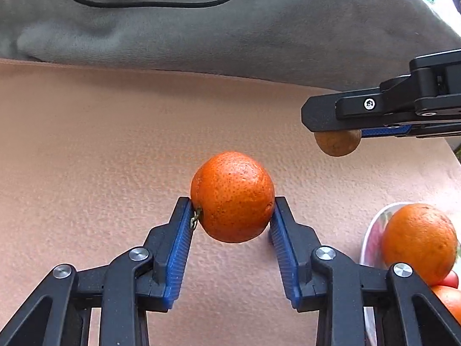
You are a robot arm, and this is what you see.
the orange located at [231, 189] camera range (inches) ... 4
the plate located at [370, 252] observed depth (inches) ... 7
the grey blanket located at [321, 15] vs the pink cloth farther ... grey blanket
